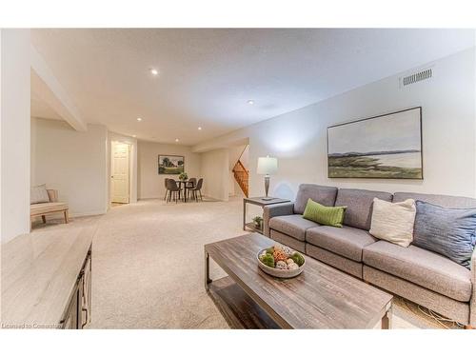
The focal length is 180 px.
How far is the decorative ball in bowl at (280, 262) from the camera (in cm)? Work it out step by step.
Endpoints: (257, 261), (305, 261)
True size ≈ 33.2 cm
Size in the image = 305 - 257 = 48 px
Depth = focal length * true size / size in the image = 180 * 33.2 / 48 = 124.5 cm
